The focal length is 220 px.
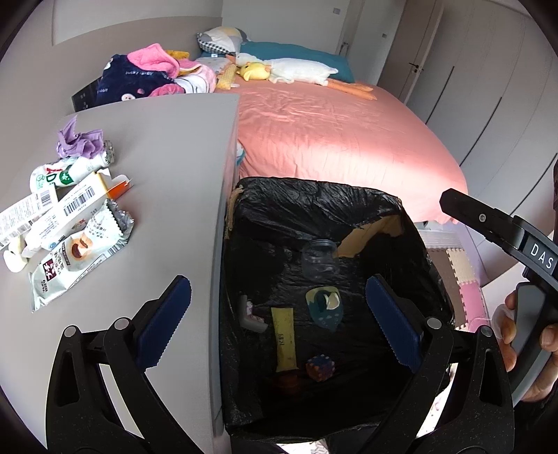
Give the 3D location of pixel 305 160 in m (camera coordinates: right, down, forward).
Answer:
(0.102, -0.256, 0.862)

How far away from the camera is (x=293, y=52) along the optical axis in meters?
1.391

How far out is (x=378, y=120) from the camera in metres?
1.155

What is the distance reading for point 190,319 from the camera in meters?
0.136

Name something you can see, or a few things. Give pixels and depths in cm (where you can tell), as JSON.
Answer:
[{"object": "clear plastic cup", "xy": [319, 258]}, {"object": "grey table", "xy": [167, 140], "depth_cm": 25.2}, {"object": "black bag", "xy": [314, 206], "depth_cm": 38.7}, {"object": "yellow wrapper", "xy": [284, 338], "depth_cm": 38.0}, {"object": "pink sheet", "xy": [331, 140], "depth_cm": 87.8}, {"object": "small bottle", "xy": [66, 175]}]

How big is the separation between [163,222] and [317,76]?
1617mm

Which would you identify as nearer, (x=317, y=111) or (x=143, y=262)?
(x=143, y=262)

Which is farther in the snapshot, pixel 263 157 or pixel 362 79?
pixel 362 79

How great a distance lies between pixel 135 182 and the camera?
200mm

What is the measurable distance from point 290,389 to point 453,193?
1.314 feet

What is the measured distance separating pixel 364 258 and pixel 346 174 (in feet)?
1.728

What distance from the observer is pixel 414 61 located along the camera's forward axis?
1.685m

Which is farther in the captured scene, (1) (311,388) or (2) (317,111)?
(2) (317,111)

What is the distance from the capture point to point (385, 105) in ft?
4.543

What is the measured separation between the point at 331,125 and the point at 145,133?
0.909 m

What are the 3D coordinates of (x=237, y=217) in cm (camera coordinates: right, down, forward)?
(-7.2, -0.9, 35.5)

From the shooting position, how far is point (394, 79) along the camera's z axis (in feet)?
7.259

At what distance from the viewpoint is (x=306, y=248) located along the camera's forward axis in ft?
1.546
